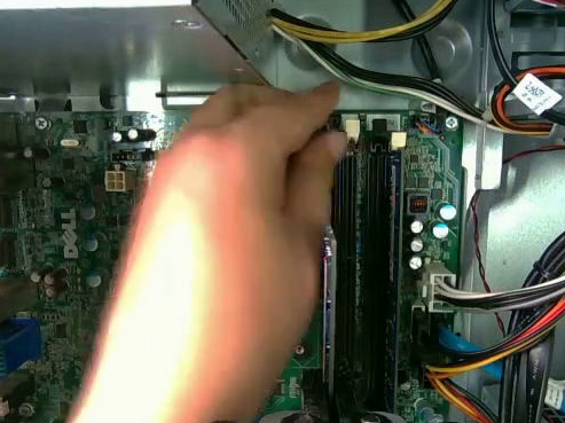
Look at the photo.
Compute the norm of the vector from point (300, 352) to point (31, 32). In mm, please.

189 mm or so.

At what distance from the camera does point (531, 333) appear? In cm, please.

Its depth is about 17.7 cm.

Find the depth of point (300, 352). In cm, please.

Depth: 24.0 cm.

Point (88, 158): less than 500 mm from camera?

Yep.

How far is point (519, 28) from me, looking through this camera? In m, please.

0.212 m or so.

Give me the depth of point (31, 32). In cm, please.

Looks like 10.6 cm.

